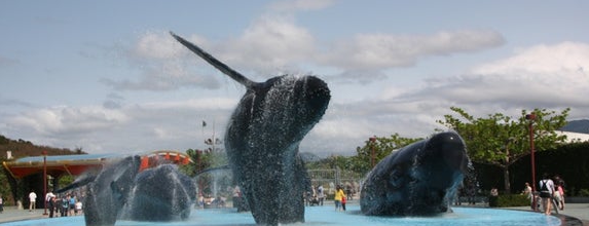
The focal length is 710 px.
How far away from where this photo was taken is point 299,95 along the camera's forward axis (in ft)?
54.0

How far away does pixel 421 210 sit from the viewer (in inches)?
895

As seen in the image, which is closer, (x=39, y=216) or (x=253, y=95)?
(x=253, y=95)

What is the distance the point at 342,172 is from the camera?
186 feet

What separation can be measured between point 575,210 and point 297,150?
16.8 meters

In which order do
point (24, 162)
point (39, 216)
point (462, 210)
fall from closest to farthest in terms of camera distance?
point (462, 210), point (39, 216), point (24, 162)

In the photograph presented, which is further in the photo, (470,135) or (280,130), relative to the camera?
(470,135)

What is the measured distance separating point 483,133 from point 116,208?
27.4 m

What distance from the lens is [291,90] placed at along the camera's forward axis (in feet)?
54.2

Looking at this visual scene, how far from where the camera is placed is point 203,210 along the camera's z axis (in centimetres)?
3683

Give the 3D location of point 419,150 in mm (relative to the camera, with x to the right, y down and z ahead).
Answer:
(3924, 1175, 22277)

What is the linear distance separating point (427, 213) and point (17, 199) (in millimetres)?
42065

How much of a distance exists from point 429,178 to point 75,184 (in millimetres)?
10841

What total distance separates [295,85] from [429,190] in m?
7.95

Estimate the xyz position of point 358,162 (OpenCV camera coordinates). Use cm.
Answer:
(718, 562, 8004)

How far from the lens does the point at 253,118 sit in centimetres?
1724

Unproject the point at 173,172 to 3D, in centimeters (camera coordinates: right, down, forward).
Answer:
(-432, 211, 2512)

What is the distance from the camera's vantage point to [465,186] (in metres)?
40.8

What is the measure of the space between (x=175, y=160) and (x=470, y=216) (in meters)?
32.5

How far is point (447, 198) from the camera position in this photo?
23.2 metres

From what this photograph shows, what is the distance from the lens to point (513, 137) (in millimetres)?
42329

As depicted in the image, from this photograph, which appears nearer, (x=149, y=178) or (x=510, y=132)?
(x=149, y=178)

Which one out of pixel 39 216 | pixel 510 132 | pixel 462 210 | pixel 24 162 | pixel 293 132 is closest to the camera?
pixel 293 132
